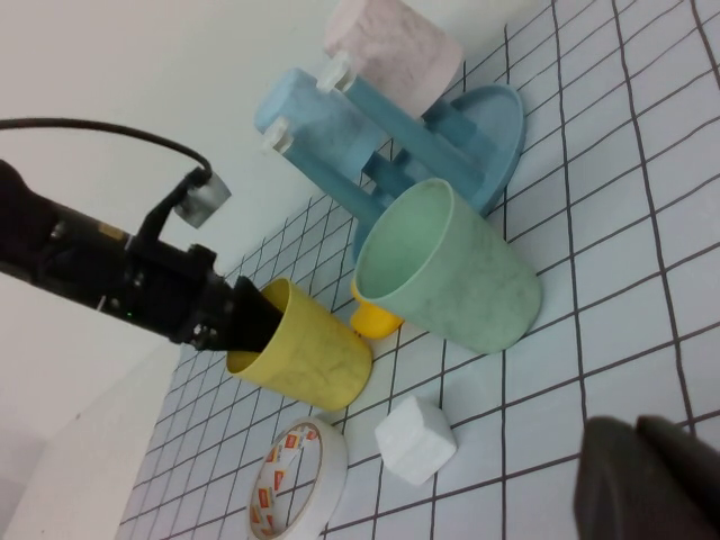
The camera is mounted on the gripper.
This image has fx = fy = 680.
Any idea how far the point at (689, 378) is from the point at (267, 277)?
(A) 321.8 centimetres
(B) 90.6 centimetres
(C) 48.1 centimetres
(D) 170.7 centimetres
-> (C)
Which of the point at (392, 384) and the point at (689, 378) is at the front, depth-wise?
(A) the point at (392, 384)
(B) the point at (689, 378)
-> (B)
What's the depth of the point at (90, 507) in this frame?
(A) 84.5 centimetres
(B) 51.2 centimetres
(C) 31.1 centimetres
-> (A)
